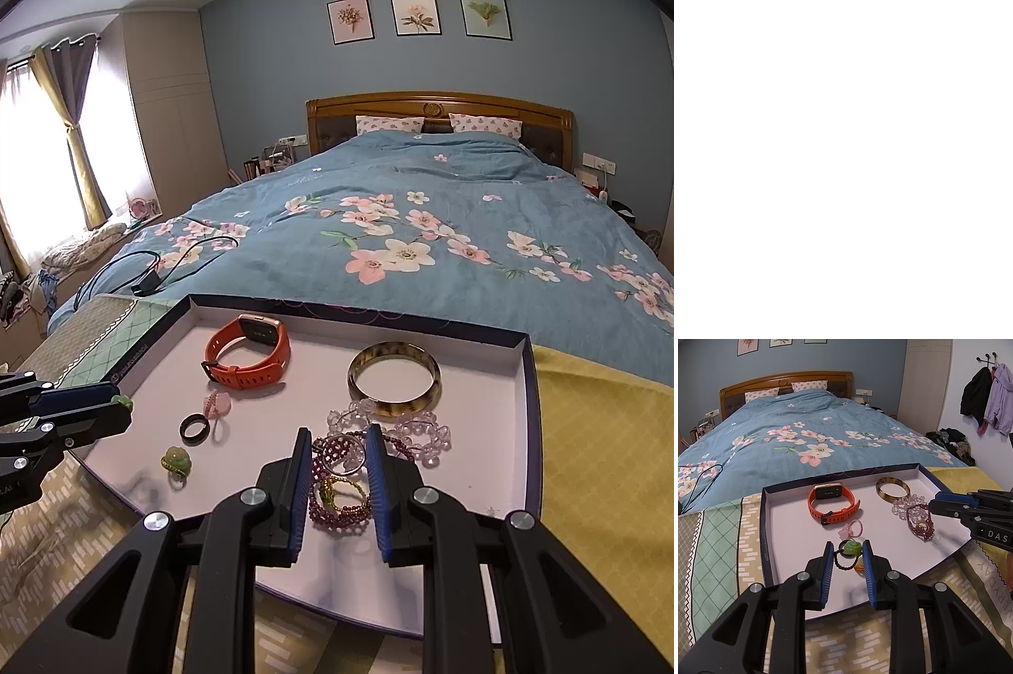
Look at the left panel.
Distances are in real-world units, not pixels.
Say how far the point at (575, 374) is from the point at (302, 158).
Answer: 2.523 m
how far away is the point at (533, 412) from the camera in this shot
Answer: 0.147 m
Between the point at (100, 400) and the point at (302, 158), which is further from where the shot was taken?
Answer: the point at (302, 158)
What's the distance to the point at (288, 483) from the camera position?
Answer: 0.084 m
Give the depth of the point at (379, 137) relative to the camera.
Answer: 1.581 m
Is the point at (159, 113) more distant from the camera than 0.9 m?
Answer: yes
I need the actual distance from the point at (159, 113) to the point at (533, 412), not the on-screen one.
Answer: 2.784 m
For the log: distance between the point at (288, 483) and the point at (100, 400)?
Answer: 0.143 m
